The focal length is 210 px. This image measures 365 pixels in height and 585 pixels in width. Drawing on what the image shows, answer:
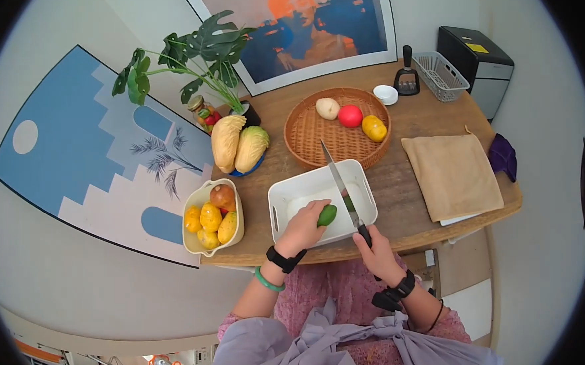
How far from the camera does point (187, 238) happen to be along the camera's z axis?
561mm

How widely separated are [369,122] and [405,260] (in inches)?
32.28

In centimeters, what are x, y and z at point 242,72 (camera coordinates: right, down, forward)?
(-21.5, -48.5, 78.7)

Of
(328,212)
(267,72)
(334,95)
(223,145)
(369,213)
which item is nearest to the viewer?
(328,212)

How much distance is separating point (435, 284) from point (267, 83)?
133.9cm

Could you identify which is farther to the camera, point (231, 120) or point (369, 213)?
point (231, 120)

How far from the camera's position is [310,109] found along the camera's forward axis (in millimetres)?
724

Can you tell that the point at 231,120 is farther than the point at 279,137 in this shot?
No

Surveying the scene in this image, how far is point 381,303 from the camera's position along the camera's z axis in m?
0.323

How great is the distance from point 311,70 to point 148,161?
2.383ft

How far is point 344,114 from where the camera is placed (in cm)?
59.3

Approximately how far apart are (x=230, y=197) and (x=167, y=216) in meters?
0.235

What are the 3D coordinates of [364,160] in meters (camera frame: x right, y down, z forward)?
(0.194, -0.059, 0.522)

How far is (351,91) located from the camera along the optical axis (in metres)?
0.669

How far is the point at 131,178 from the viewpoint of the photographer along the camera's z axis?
472 mm

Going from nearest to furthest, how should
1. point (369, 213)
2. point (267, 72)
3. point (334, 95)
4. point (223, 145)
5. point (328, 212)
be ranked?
point (328, 212) → point (369, 213) → point (223, 145) → point (334, 95) → point (267, 72)

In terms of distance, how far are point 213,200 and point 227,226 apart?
82mm

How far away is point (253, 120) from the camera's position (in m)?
0.761

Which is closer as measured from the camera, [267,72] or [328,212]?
[328,212]

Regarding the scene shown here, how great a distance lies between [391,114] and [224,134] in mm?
539

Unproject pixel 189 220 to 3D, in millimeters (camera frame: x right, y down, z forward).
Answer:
(-311, 115, 555)

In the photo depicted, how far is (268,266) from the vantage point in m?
0.365

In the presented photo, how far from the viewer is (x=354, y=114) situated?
1.899ft
